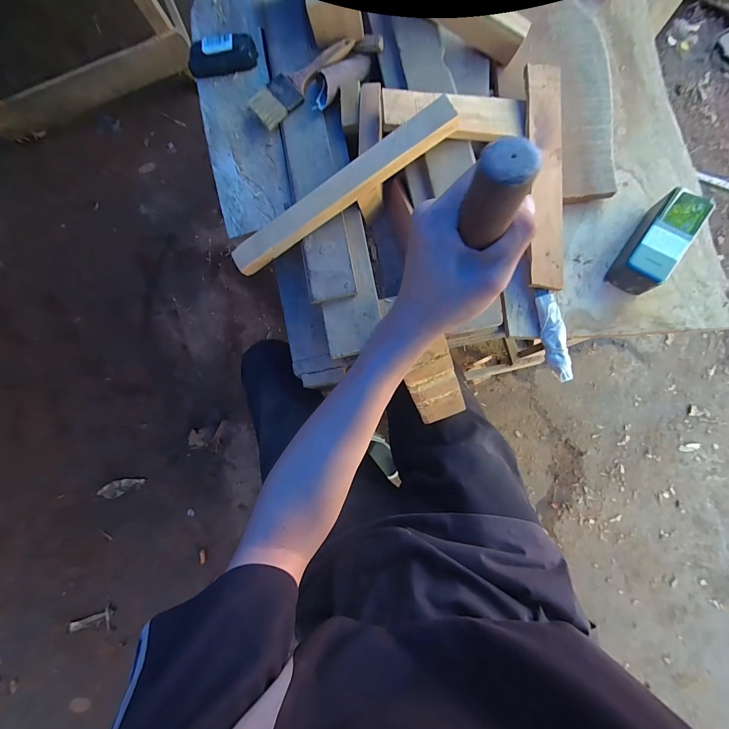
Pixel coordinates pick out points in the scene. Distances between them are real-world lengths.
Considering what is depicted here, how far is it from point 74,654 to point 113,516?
45.0 cm

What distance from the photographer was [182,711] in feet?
0.675

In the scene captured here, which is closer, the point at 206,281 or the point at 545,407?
the point at 545,407

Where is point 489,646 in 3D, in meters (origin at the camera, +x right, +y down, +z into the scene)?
(0.102, 0.230, 0.272)

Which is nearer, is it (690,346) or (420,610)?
(420,610)

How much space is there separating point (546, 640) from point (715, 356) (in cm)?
124.4

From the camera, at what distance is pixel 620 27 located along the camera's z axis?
51.0 cm

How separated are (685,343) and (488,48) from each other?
1.084 m

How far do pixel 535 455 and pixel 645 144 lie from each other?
84.4 cm

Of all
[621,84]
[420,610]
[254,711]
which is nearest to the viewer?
[254,711]

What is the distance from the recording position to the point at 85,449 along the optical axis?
3.791 ft

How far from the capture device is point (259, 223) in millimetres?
500

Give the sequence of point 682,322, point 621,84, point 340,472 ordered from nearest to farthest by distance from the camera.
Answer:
point 340,472, point 682,322, point 621,84

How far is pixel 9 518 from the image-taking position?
118.5cm

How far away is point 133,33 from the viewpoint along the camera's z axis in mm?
1475

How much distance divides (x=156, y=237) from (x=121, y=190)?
0.230 meters

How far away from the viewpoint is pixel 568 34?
50.4 cm

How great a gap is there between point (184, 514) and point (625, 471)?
1.438 m

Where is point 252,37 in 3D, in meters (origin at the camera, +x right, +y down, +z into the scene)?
(-0.179, -0.523, 0.531)

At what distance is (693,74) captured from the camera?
1112 mm

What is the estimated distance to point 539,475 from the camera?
104.3cm

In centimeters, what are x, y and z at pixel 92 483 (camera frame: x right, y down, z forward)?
(-94.4, 41.4, 115.5)

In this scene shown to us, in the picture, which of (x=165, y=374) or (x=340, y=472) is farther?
(x=165, y=374)
